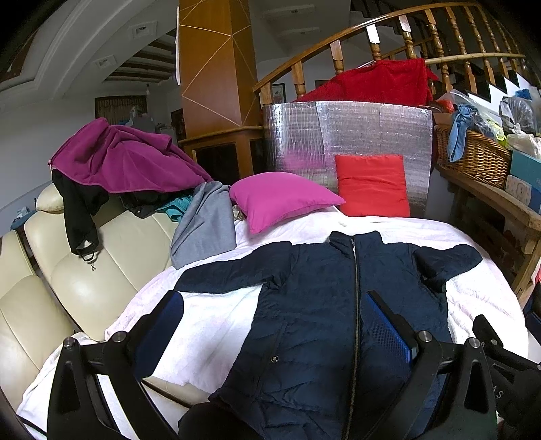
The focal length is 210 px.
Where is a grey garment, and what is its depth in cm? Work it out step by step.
Position in the image: (205, 231)
Edge pixels: (176, 227), (233, 219)
Size in the image = sqrt((233 - 176)**2 + (227 - 219)**2) = 58 px
True size ~ 23.6 cm
Depth = focal length * true size / size in the image = 210 * 23.6 / 58 = 85.4 cm
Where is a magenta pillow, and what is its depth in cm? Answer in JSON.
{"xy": [267, 197], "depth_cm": 76.5}
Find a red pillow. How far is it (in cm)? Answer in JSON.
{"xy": [371, 182], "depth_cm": 98.4}
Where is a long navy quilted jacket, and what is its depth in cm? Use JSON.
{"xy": [307, 352], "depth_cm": 35.9}
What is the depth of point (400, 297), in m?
0.426
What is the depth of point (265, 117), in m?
1.113
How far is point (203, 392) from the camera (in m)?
0.303
